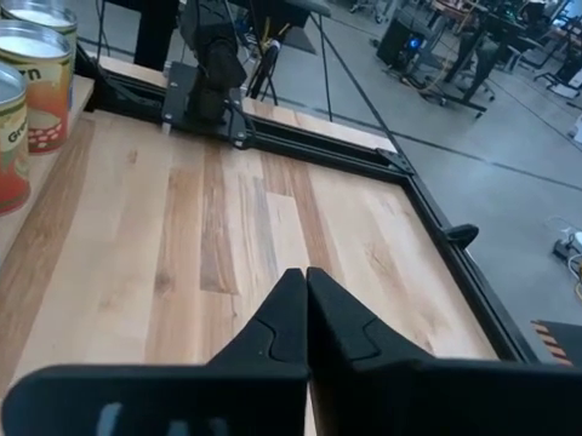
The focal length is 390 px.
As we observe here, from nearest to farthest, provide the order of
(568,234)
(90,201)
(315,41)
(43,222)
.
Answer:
(43,222), (90,201), (568,234), (315,41)

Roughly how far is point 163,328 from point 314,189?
13.09 inches

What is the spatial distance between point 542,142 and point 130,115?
17.703ft

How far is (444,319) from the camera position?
484 mm

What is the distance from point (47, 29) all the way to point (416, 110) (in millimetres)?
4103

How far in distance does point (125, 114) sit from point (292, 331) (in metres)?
0.556

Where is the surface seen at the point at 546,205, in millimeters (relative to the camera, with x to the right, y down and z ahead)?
(2094, -104, 3369)

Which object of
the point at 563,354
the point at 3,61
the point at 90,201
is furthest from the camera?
the point at 563,354

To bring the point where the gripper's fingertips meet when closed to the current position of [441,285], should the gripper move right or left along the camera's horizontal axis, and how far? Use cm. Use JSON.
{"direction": "right", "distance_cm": 19.7}

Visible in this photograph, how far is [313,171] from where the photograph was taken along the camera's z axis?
63.3 centimetres

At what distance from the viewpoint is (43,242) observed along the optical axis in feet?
1.121

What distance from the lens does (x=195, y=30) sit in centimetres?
48.0

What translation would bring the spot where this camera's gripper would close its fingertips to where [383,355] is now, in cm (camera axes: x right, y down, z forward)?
(1.2, 0.2, -4.8)

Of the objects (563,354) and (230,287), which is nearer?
(230,287)

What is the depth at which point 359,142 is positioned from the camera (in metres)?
0.755

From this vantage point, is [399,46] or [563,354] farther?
[399,46]

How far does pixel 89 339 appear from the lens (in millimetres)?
295

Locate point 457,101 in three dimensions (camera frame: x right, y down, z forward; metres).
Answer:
(1.839, -1.299, 4.485)

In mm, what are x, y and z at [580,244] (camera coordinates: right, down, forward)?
(2040, 185, 2910)

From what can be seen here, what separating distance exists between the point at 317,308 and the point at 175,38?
3.316 feet

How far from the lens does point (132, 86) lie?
0.576 meters

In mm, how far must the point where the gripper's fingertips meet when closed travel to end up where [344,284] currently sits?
364

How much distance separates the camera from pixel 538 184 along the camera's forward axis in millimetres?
3684

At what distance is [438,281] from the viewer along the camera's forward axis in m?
0.536

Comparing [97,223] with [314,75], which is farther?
[314,75]

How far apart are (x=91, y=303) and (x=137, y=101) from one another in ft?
1.078

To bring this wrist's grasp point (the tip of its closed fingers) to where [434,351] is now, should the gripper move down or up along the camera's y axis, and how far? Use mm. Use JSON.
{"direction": "down", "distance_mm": 127}
